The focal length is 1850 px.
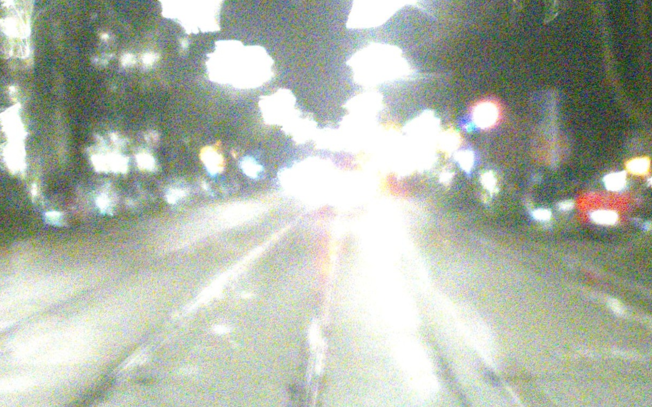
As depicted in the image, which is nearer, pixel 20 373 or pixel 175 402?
pixel 175 402

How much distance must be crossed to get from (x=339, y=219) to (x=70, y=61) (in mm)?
12132

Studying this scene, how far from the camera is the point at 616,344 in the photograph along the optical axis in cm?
1565

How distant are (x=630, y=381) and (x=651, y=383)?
34cm

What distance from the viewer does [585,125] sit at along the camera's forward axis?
5773 cm

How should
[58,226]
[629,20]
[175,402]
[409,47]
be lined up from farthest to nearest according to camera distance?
[58,226]
[409,47]
[629,20]
[175,402]

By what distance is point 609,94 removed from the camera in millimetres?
55089

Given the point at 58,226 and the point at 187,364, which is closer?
the point at 187,364

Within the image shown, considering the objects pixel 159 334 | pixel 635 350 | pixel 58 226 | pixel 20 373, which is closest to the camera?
pixel 20 373

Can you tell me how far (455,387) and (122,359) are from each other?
3443 millimetres

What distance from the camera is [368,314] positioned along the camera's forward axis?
19.5 m

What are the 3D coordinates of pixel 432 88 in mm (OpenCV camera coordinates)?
(3176, -3441, 55315)

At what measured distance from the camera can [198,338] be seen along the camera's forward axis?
52.5 ft

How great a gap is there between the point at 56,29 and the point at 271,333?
124ft

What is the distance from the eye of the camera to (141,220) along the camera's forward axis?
229 ft

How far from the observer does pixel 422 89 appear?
182ft

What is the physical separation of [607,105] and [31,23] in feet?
56.0

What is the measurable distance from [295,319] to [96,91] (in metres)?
48.9

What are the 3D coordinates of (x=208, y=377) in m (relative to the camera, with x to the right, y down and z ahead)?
(-0.88, 1.30, 13.91)

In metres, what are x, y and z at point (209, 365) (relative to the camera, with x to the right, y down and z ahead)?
(-0.91, 1.26, 14.53)

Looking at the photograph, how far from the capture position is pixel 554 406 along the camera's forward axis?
11904 millimetres

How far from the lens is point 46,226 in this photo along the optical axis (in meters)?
52.1

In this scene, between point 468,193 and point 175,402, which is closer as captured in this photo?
point 175,402
